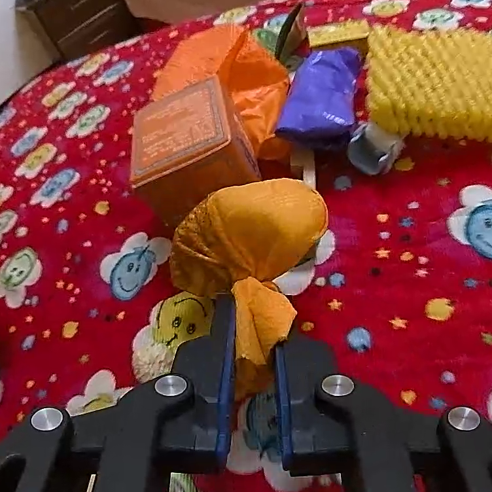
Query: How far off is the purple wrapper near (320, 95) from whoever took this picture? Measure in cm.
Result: 17.9cm
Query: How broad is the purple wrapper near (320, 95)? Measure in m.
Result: 0.031m
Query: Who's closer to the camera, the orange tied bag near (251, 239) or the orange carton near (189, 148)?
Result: The orange tied bag
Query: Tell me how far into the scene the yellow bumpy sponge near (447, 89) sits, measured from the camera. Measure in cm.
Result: 15.7cm
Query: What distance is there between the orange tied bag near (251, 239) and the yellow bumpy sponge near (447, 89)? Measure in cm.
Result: 10.8cm
